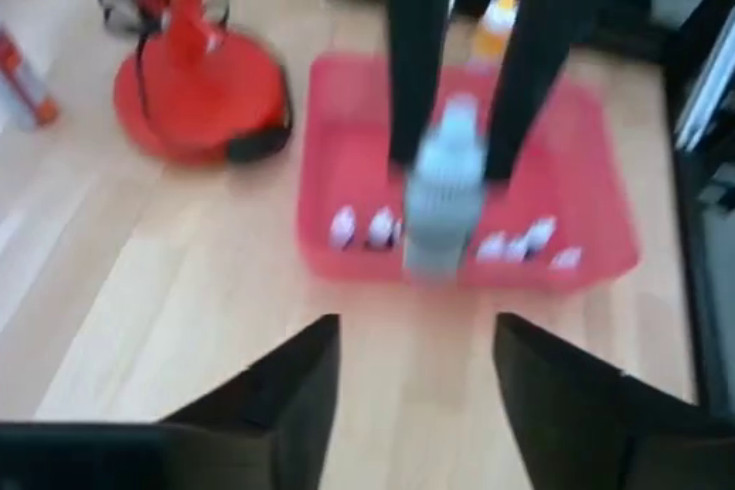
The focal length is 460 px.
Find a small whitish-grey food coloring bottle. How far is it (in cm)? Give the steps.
Location: (441, 203)
Edge pixels: (407, 183), (483, 193)
Apparent span = √((483 - 407)² + (193 - 183)²) = 77 px
Real span ≈ 1.5 cm
Depth = focal length · real span / apparent span = 460 · 1.5 / 77 = 9.0 cm
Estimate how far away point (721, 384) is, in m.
0.368
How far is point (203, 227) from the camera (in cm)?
37.1
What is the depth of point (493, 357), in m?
0.094
